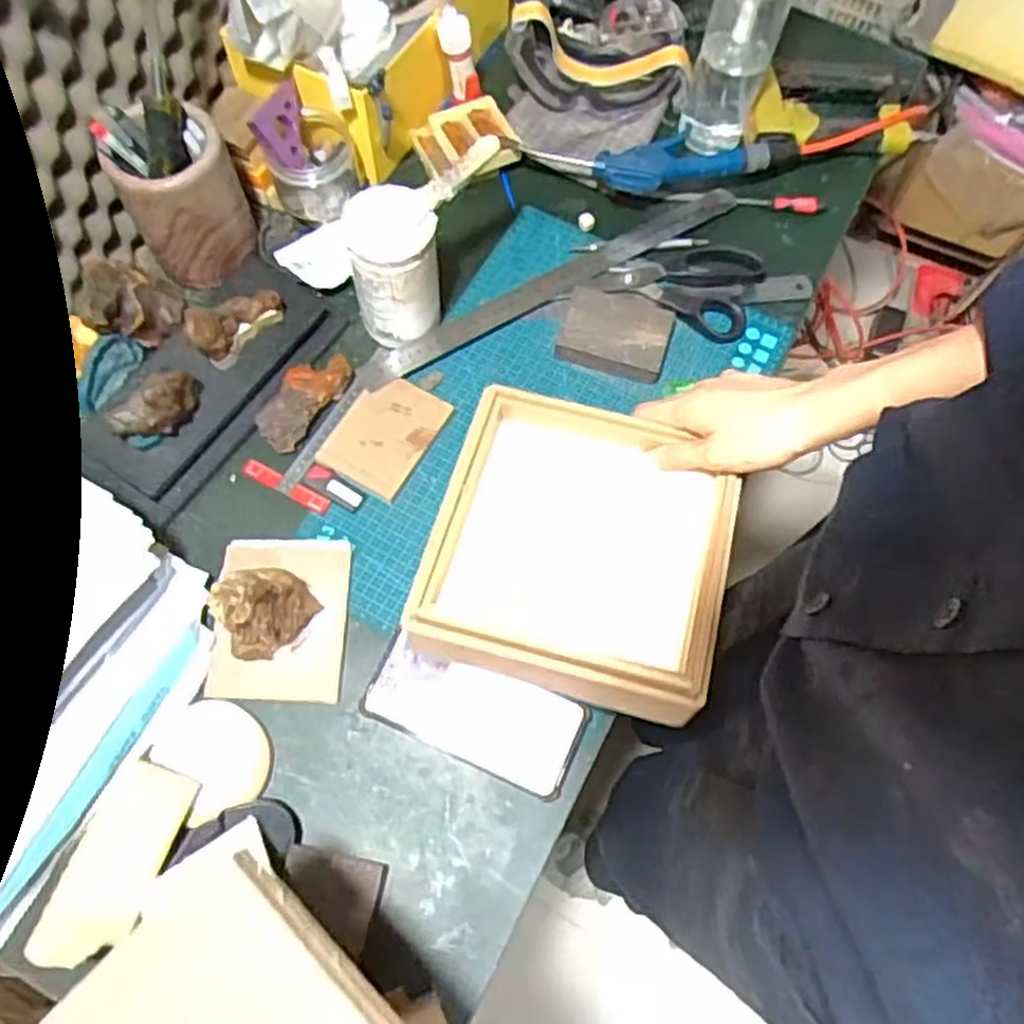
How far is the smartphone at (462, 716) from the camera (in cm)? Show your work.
Edge pixels: (380, 667), (572, 757)
True size parallel to the image plane ~ 16.3 cm
Size in pixels = sqrt((572 - 380)**2 + (757 - 667)**2) = 212 px
Focal length ~ 780 px
Depth = focal length * true size / size in pixels = 780 * 16.3 / 212 = 60.0 cm
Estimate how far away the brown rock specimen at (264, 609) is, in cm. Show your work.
Edge pixels: (207, 608), (322, 608)
True size parallel to the image plane ~ 8.6 cm
Size in pixels = 322 - 207 = 115 px
Depth = focal length * true size / size in pixels = 780 * 8.6 / 115 = 58.3 cm
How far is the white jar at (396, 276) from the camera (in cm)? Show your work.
Edge pixels: (377, 184), (415, 340)
True size parallel to the image plane ~ 14.0 cm
Size in pixels = sqrt((415 - 377)**2 + (340 - 184)**2) = 161 px
Depth = focal length * true size / size in pixels = 780 * 14.0 / 161 = 67.8 cm
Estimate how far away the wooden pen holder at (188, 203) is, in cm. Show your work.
Edge pixels: (183, 108), (256, 239)
True size parallel to the image plane ~ 13.4 cm
Size in pixels = sqrt((256 - 183)**2 + (239 - 108)**2) = 150 px
Depth = focal length * true size / size in pixels = 780 * 13.4 / 150 = 69.7 cm
